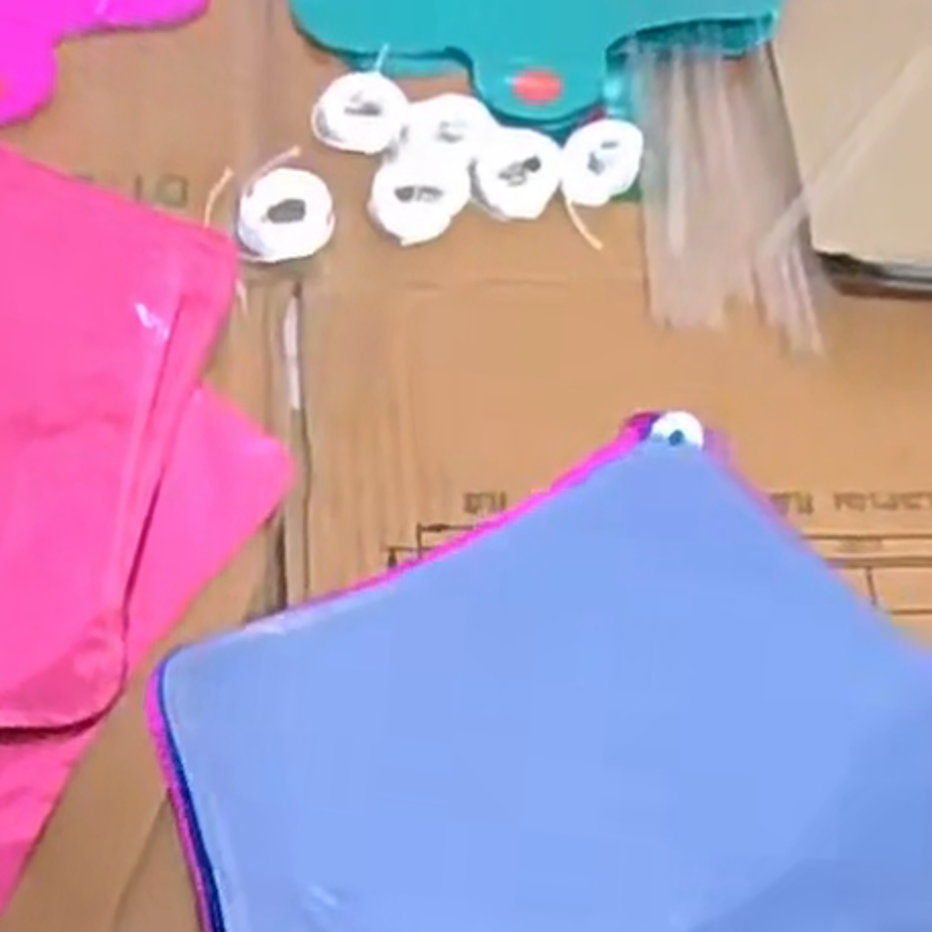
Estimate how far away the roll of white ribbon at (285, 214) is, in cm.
43.8
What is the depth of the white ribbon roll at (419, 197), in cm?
44.4
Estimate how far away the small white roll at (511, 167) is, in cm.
45.0
